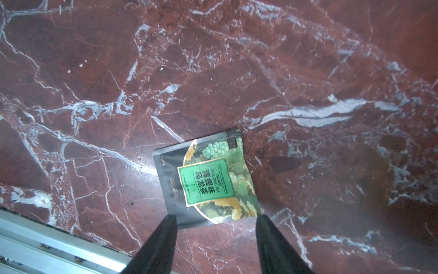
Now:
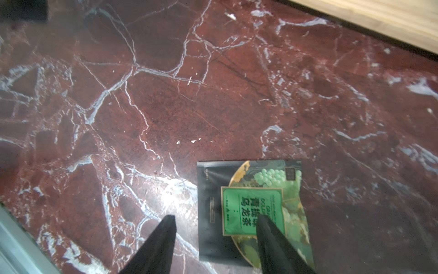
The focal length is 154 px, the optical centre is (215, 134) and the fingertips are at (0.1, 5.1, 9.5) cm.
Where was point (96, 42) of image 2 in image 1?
out of view
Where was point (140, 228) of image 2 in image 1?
[62, 153]
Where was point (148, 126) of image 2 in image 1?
[39, 66]
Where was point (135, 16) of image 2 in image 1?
out of view
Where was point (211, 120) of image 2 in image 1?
[90, 40]
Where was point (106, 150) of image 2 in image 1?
[11, 102]
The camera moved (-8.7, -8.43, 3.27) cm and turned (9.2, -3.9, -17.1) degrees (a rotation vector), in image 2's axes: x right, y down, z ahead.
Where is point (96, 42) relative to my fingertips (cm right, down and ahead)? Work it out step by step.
In image 1: out of view, so can't triangulate
Depth ≈ 18.8 cm
Right of the camera ≈ -14.6 cm
Down from the camera ≈ -10.6 cm
From the fingertips = (right, down, depth) − fingertips = (-14.6, -10.6, 18.8) − (0.1, 5.1, 9.5) = (-14.7, -15.7, 9.3) cm
Between the fingers? no
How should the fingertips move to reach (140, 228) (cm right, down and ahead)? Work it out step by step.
In image 1: (62, 153)
Lens distortion: small
With the camera's turn undone = (62, 153) rotated by (-9.2, 3.9, 17.1) degrees = (78, 134)
Disparity in y = 134 − 228 = -94 px
Pixels from centre = 134 − 134 = 0 px
Depth = (focal length × move down − pixels from centre × move ahead) / disparity = (154 × (-8.43) − 0 × 3.27) / (-94) = (-1298.22 − 0) / (-94) = -1298.22 / (-94) = 13.8 cm
Right of the camera ≈ -6.7 cm
Down from the camera ≈ 7.8 cm
From the fingertips = (right, down, depth) − fingertips = (-6.7, 7.8, 13.8) − (0.1, 5.1, 9.5) = (-6.8, 2.7, 4.3) cm
Between the fingers? no
